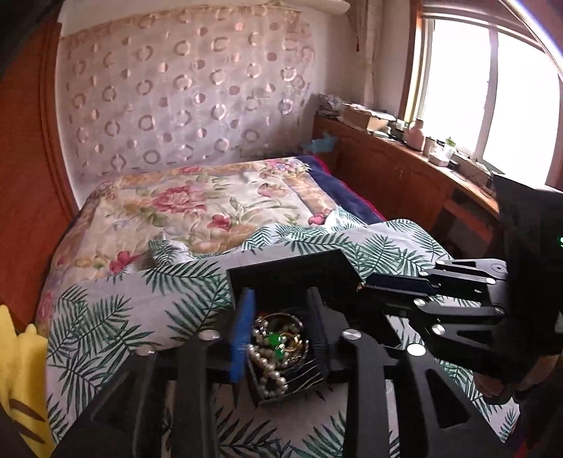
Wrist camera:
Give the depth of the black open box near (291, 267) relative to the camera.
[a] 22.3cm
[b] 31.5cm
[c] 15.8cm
[a]
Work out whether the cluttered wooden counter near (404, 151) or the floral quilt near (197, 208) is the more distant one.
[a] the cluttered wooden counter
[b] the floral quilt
[a]
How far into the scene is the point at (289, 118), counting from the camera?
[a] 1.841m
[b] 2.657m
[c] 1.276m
[a]
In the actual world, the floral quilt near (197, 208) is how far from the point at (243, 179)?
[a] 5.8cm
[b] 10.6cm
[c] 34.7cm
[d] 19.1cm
[c]
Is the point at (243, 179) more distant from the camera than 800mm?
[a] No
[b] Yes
[b]
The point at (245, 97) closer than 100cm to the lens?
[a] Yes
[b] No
[b]
